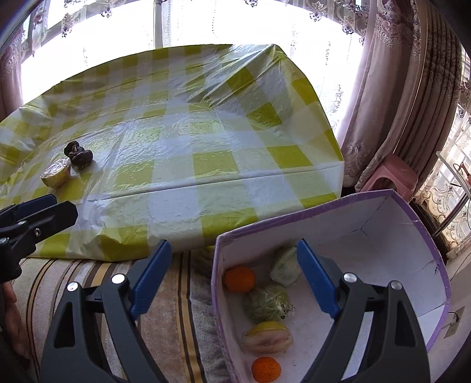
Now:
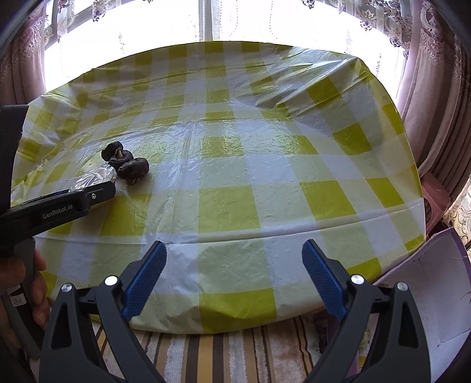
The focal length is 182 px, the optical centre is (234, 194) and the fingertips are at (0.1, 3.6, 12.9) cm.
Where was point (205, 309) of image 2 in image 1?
[104, 237]
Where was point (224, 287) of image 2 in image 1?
[118, 223]
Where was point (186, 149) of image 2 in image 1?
[120, 141]
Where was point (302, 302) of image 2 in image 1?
[167, 235]
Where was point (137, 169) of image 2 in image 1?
[83, 157]
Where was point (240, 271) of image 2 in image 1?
[130, 213]
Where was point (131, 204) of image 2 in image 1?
[79, 181]
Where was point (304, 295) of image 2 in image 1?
[169, 230]
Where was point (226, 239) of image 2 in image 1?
[127, 195]
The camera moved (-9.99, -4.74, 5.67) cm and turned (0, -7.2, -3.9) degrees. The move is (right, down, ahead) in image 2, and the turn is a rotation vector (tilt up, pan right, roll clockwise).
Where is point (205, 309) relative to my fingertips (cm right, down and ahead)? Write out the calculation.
Match in image 1: (104, 237)
Lens distortion: too large to triangulate
Estimated depth ≈ 11.3 cm
Right of the camera ≈ -2.1 cm
Down from the camera ≈ 8.5 cm
Offset = (right, down, depth) - fingertips = (-2.1, 8.5, 11.3) - (0.1, 3.6, 12.9) = (-2.2, 4.9, -1.6) cm
Would the fingertips close on that exact spot? no
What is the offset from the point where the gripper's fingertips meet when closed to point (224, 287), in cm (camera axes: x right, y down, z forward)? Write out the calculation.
Match in image 1: (118, 223)
Lens distortion: too large to triangulate
Estimated depth ≈ 12.7 cm
Right of the camera ≈ -0.8 cm
Down from the camera ≈ 7.1 cm
Offset = (right, down, depth) - fingertips = (-0.8, 7.1, 12.7) - (0.1, 3.6, 12.9) = (-0.9, 3.5, -0.2) cm
Would the fingertips close on that exact spot? no
